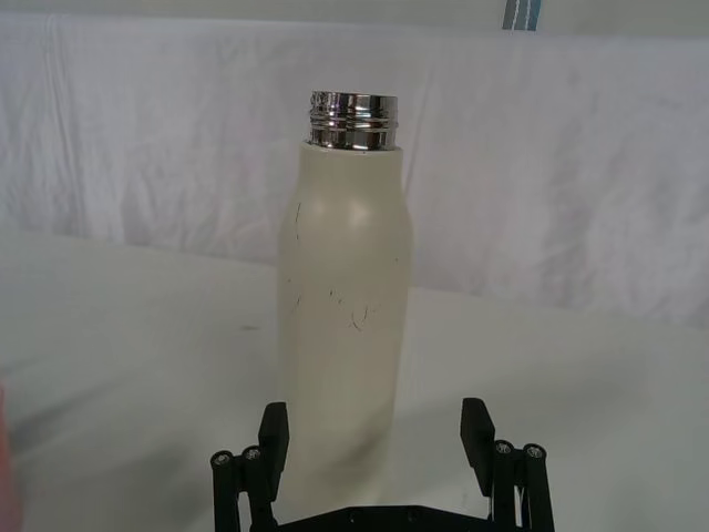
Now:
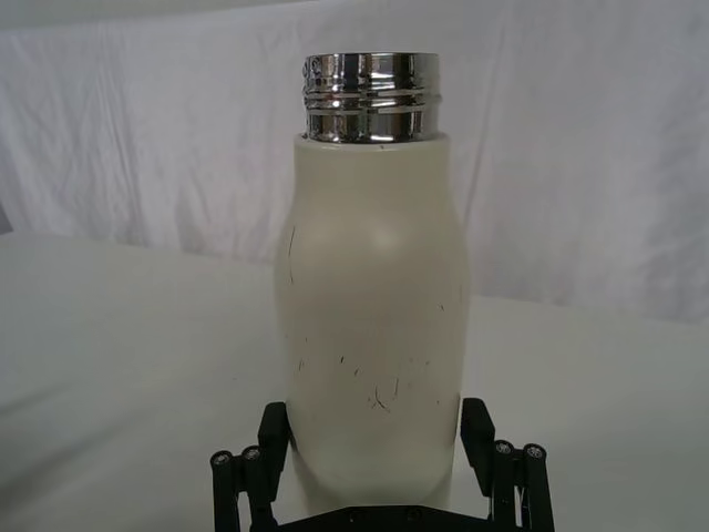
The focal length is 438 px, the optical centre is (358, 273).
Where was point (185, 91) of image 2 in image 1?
[139, 90]
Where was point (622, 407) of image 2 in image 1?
[519, 368]
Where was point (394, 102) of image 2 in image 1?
[369, 125]
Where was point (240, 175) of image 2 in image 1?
[192, 173]
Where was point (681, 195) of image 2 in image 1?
[567, 208]
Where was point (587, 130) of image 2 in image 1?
[498, 151]
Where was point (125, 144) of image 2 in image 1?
[71, 136]
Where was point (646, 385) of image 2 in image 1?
[537, 352]
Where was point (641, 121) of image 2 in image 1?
[538, 147]
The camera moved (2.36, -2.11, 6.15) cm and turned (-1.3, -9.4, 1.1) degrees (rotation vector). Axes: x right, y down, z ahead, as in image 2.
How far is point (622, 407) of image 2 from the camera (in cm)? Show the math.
Same point in image 1: (519, 368)
Lens distortion: small
Without the rotation = (519, 368) rotated by (1.3, 9.4, -1.1) degrees = (608, 361)
Disparity in y = 361 - 407 = -46 px
Pixels from centre = 361 - 273 = 88 px
Depth = (focal length * move down - pixels from centre * move ahead) / disparity = (438 * (-2.11) - 88 * 6.15) / (-46) = (-924.18 - 541.2) / (-46) = -1465.38 / (-46) = 31.9 cm
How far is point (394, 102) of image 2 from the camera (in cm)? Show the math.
Same point in image 1: (369, 125)
Lens distortion: small
Without the rotation = (369, 125) rotated by (1.3, 9.4, -1.1) degrees = (439, 110)
Disparity in x = 439 - 394 = 45 px
Pixels from centre = 439 - 358 = 81 px
Depth = (focal length * move right - pixels from centre * move ahead) / disparity = (438 * 2.36 - 81 * 6.15) / 45 = (1033.68 - 498.15) / 45 = 535.53 / 45 = 11.9 cm
